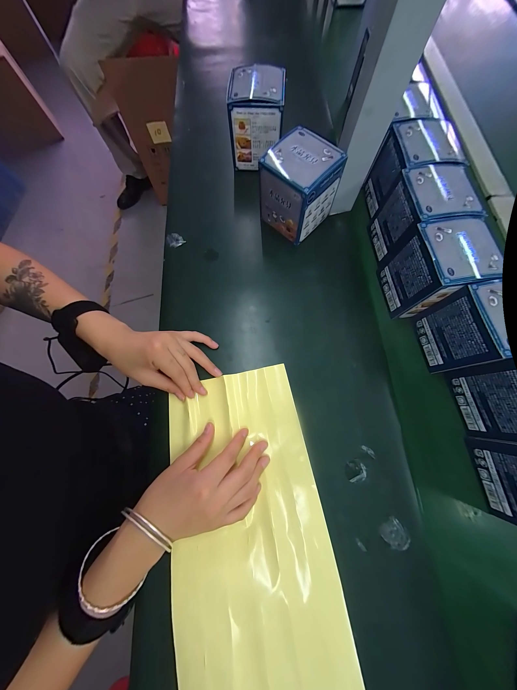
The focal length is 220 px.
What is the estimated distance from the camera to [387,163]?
315 mm

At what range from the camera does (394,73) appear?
207 millimetres

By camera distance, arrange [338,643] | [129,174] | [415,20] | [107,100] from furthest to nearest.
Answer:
1. [129,174]
2. [107,100]
3. [338,643]
4. [415,20]

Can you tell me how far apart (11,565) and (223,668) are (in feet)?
0.859

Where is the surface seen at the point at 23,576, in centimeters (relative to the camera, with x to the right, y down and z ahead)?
(-26.6, 26.2, 24.7)

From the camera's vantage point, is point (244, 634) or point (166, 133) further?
point (166, 133)

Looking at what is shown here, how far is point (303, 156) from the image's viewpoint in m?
0.269

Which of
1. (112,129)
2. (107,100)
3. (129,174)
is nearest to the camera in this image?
(107,100)

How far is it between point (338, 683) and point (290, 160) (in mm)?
536

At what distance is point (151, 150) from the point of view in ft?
3.587

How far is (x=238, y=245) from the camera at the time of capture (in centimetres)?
37.6

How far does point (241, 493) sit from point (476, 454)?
0.908ft

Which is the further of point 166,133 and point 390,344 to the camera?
point 166,133

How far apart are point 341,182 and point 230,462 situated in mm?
394

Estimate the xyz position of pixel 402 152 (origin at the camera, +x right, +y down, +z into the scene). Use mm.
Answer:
(190, -254, 288)

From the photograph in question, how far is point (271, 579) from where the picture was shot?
21.4cm

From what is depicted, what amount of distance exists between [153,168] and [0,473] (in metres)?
1.469

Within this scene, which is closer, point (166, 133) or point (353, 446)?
point (353, 446)

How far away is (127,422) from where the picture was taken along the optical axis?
398 mm

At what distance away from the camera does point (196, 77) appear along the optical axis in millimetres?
485

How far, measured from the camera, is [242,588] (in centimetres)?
21.3

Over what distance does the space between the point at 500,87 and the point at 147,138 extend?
1.286 m

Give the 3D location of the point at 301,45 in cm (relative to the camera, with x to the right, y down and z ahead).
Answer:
(12.3, -85.5, 62.3)
